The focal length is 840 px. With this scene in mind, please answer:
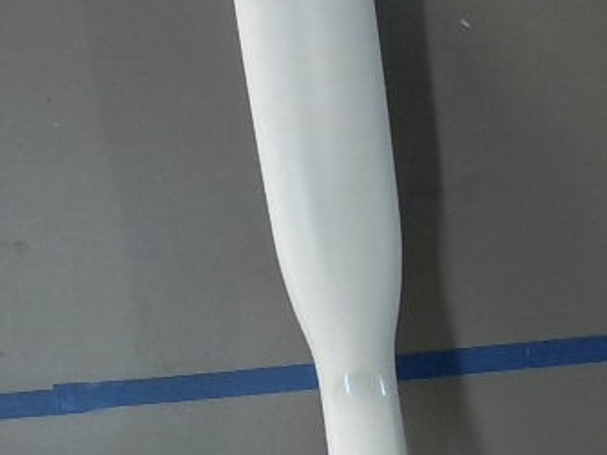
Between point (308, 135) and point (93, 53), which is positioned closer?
point (308, 135)

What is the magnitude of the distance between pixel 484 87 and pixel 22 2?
0.161 metres

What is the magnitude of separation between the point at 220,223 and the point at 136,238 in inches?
1.19

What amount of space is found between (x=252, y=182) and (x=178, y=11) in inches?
2.47

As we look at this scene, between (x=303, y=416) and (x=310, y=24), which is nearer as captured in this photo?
(x=310, y=24)

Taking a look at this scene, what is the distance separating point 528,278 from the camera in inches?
11.85

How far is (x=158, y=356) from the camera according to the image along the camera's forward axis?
0.305 metres

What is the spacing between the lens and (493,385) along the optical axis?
30.5 centimetres

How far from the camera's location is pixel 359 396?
9.62 inches

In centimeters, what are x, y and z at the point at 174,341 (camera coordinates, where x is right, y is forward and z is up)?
(-4.7, 30.4, -4.2)

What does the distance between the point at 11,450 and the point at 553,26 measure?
0.248m

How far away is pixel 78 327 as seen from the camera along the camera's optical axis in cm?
30.4

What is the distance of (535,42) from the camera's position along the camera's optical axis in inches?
11.50

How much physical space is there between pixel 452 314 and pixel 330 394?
75mm

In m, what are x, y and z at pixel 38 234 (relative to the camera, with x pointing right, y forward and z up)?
(-0.094, 0.301, -0.003)

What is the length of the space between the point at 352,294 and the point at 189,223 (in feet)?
0.261

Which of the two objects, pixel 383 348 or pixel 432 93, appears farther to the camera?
pixel 432 93

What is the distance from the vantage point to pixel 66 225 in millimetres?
300

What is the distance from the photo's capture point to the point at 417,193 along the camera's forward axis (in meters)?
0.298

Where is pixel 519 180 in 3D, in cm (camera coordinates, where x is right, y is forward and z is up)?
(7.7, 29.7, 1.7)

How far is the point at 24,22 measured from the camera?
0.958 ft
